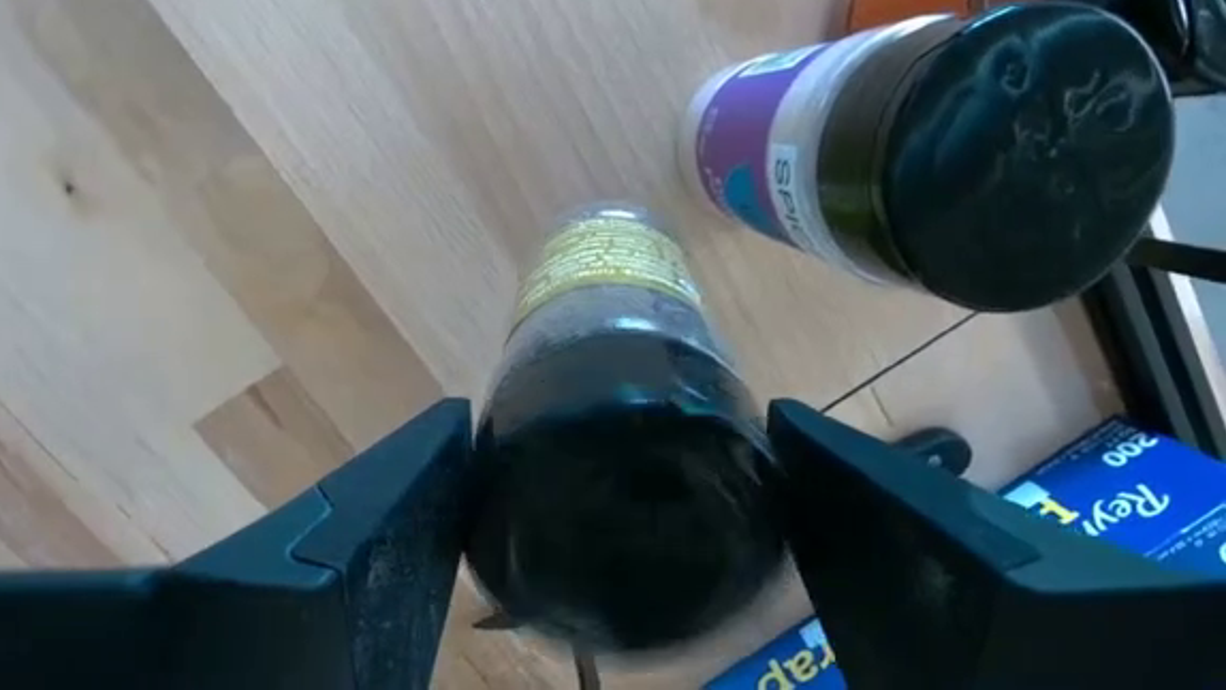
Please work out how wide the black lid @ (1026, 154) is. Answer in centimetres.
4.3 cm.
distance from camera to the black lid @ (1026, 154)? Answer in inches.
3.8 in.
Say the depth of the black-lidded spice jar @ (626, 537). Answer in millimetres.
85 mm.
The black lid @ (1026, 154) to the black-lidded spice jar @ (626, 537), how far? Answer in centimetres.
7.7 cm.
